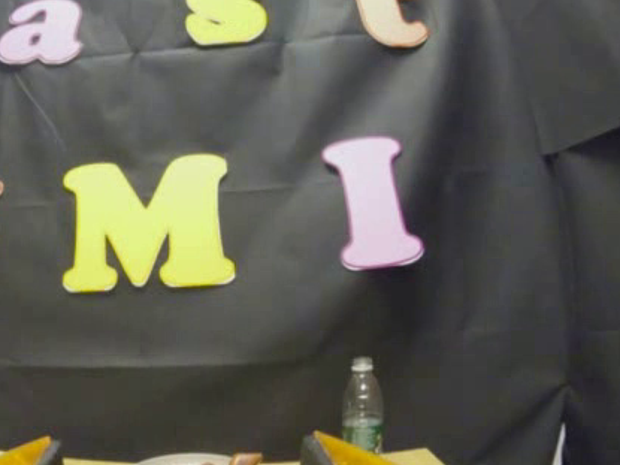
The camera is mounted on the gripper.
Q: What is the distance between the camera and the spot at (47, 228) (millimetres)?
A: 873
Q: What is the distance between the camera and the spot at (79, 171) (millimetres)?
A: 915
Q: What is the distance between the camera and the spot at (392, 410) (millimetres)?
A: 903
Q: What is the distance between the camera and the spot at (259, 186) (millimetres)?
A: 960
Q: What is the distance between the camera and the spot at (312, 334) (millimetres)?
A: 900
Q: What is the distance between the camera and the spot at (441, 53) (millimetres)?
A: 1063
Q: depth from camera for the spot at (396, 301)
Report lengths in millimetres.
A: 940
